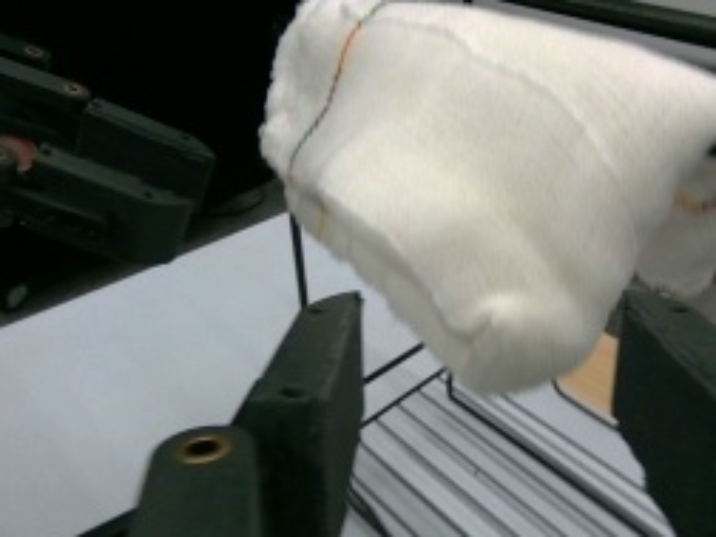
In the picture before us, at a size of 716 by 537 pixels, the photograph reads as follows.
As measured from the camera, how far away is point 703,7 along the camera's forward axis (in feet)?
3.746

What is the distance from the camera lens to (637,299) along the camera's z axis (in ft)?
0.309

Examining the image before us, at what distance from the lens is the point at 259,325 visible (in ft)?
1.650

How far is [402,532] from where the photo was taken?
34.3 cm

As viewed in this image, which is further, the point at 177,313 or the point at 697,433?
the point at 177,313

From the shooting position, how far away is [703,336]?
81mm

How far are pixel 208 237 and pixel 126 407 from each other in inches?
59.75

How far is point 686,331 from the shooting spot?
82mm

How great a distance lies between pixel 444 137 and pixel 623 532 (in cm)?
28.7

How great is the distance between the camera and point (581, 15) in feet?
3.431

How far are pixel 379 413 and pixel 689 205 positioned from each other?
30.6 centimetres

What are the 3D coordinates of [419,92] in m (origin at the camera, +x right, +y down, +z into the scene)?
(0.016, -0.044, 0.155)

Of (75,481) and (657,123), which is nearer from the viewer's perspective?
(657,123)

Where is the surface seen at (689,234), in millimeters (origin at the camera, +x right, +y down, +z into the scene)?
(83, -9, 147)

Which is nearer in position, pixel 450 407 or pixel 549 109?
pixel 549 109

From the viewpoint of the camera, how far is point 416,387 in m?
0.432

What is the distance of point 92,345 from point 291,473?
0.465 meters
